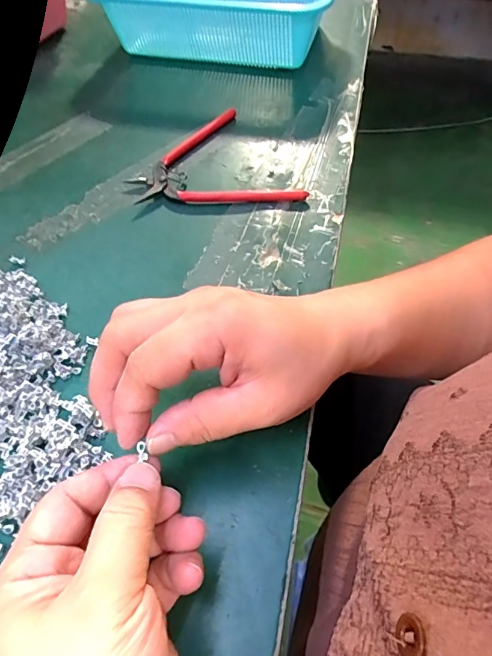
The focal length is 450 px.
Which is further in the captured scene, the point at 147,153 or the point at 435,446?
the point at 147,153

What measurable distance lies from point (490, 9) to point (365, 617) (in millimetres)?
2410

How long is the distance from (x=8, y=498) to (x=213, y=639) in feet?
0.399

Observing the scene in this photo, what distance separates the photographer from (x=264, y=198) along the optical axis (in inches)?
14.02

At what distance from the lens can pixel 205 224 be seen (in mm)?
353

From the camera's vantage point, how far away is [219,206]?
0.361 metres

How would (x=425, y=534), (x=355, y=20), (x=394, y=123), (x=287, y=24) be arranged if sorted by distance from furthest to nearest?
(x=394, y=123), (x=355, y=20), (x=287, y=24), (x=425, y=534)

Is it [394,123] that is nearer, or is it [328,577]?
[328,577]

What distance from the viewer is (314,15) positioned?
0.416 m

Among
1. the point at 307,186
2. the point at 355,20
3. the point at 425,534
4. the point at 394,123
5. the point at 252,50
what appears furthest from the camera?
the point at 394,123

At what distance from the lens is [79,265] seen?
334 millimetres

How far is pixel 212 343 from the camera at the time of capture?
185mm

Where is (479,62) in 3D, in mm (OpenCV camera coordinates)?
(1081, -1232, 1977)

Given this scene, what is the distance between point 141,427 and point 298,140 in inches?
12.62

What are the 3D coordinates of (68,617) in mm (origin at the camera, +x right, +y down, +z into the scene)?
(-54, 88, 145)

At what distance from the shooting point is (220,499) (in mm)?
238

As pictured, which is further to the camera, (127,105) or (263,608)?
(127,105)

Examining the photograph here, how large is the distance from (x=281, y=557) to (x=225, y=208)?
25.1 cm

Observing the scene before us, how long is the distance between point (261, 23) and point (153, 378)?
1.316 ft

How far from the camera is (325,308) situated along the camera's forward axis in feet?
0.721

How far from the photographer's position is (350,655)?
0.556 feet

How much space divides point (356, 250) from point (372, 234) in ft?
0.277

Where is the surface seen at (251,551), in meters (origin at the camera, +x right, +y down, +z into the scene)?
(0.003, 0.107, 0.223)
